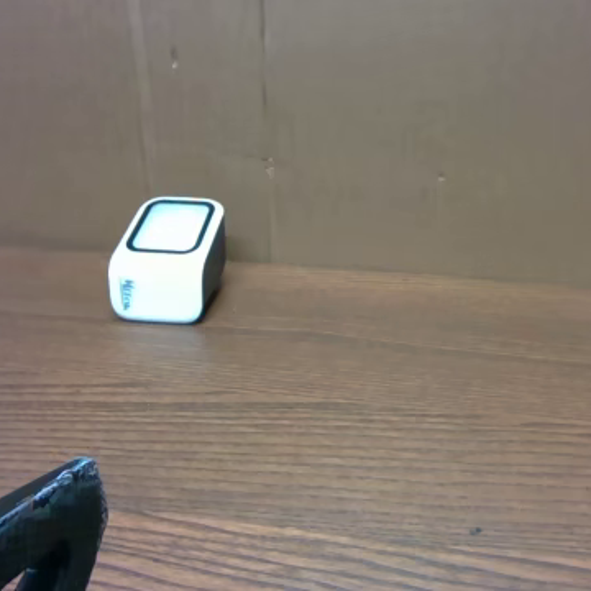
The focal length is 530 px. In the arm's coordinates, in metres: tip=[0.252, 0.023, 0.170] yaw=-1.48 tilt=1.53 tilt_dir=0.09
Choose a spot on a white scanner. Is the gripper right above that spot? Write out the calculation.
White scanner: at (168, 260)
Where the gripper would land: below the image
Gap right in the image ~ -0.174 m
Gap up in the image ~ 0.382 m
Image right, in the arm's axes = (cos(yaw), sin(yaw)) = (cos(-1.48), sin(-1.48)) = (0.091, -0.996)
Image up, in the arm's axes = (-sin(yaw), cos(yaw)) = (0.996, 0.091)
Move = gap right * image right + gap up * image up = -0.174 * (0.091, -0.996) + 0.382 * (0.996, 0.091) = (0.365, 0.208) m
Target = tip + move = (0.252, 0.023) + (0.365, 0.208) = (0.617, 0.231) m
Distance to move = sqrt(0.365**2 + 0.208**2) = 0.420 m
Lined up (within 0.02 m)? 0.420 >= 0.02, so no
